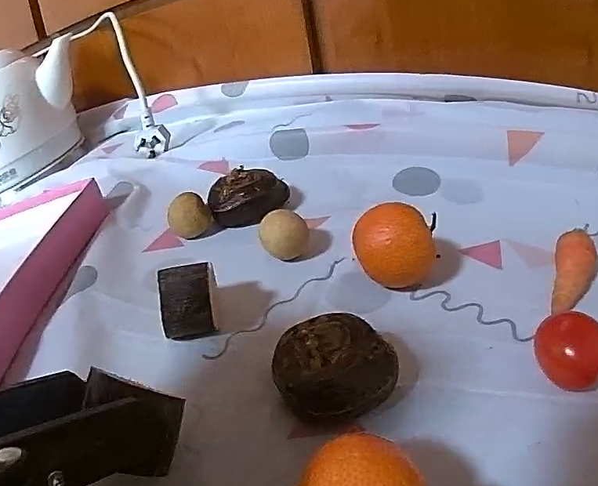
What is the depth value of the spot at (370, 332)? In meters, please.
roughly 0.163m

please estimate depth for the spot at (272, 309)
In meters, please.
roughly 0.216m

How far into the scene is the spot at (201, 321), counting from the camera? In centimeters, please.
roughly 19.4cm

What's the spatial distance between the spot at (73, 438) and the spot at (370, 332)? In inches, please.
roughly 4.0in

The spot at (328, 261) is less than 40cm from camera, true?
yep

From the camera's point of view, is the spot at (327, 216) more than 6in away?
yep

